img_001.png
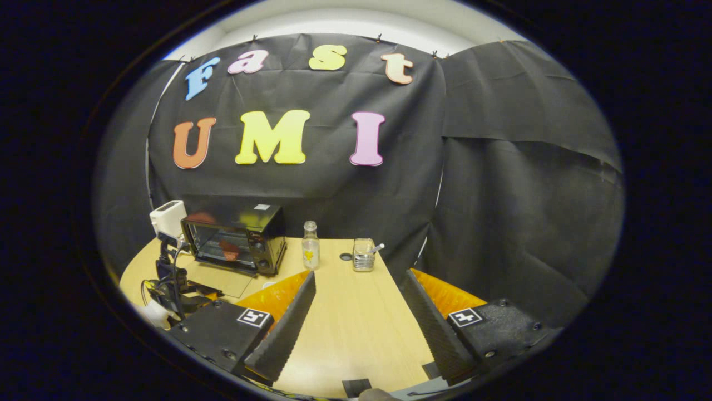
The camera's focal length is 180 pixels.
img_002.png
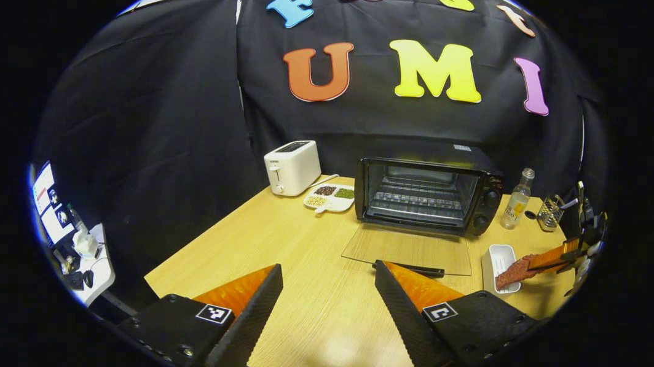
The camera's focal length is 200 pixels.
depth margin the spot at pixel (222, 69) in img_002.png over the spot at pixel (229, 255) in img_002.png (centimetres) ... 22
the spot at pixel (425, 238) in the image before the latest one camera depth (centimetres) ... 102
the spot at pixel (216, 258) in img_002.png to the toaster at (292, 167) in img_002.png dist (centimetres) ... 36
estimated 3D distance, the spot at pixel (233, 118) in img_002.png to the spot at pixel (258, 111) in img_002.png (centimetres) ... 12
